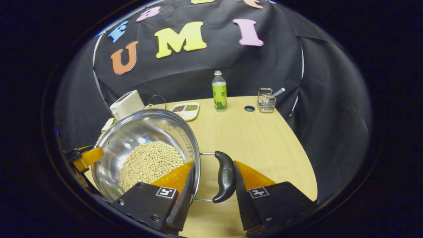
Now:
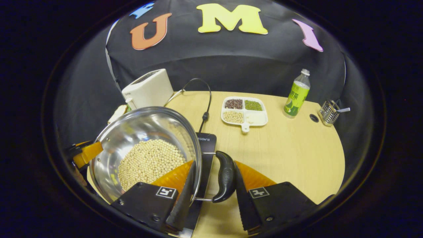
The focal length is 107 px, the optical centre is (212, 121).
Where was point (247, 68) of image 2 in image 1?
[194, 80]
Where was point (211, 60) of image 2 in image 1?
[168, 79]
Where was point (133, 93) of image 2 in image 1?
[117, 108]
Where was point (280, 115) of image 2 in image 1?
[212, 111]
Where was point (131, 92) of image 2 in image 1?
[115, 107]
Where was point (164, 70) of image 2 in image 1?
[135, 91]
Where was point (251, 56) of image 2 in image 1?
[195, 70]
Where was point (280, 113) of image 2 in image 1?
[213, 109]
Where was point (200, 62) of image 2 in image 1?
[161, 82]
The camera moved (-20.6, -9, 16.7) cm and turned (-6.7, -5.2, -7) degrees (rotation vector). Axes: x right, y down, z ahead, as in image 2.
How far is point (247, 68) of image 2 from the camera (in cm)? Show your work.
Match in image 1: (194, 80)
Lens distortion: too large to triangulate
Depth by eye ~ 48.1 cm
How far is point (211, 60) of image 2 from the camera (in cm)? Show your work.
Match in image 1: (168, 79)
Lens distortion: too large to triangulate
Depth by eye ~ 48.1 cm
